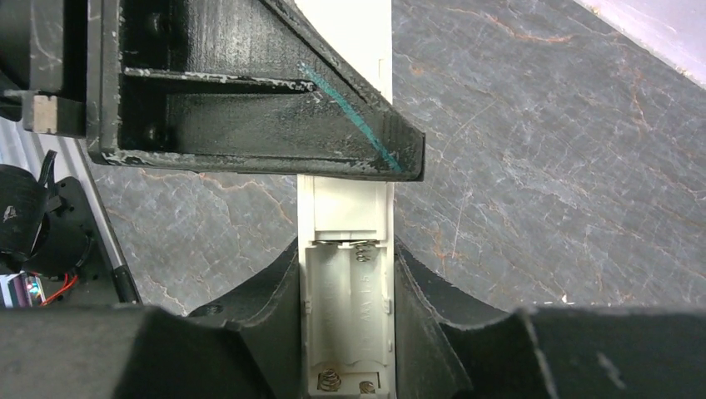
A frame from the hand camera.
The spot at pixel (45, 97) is 0.321 metres above the table.
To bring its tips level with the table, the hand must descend 0.243 metres.
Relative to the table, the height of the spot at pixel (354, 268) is 0.269 metres.
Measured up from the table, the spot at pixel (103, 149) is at 0.311 metres.
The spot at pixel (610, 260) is 0.000 metres above the table.
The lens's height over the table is 0.387 metres.
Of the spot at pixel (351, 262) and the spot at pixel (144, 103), the spot at pixel (351, 262) is lower.
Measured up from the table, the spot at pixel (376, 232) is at 0.276 metres.
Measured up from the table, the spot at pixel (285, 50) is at 0.311 metres.
